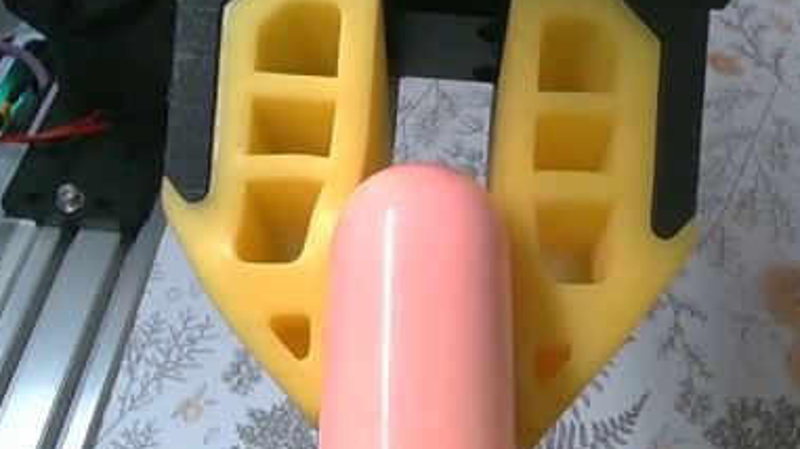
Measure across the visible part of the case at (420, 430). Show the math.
Physical span ≈ 2.0 cm
Endpoints: (320, 430), (513, 430)
Span in the image = 513 - 320 = 193 px
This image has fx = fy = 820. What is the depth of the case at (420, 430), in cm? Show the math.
Distance = focal length × physical span / span in the image = 820 × 2.0 / 193 = 8.5 cm
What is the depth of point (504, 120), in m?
0.106
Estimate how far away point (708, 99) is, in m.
0.503
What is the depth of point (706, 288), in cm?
41.1
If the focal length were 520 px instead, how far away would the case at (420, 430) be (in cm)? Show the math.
Distance = focal length × physical span / span in the image = 520 × 2.0 / 193 = 5.4 cm
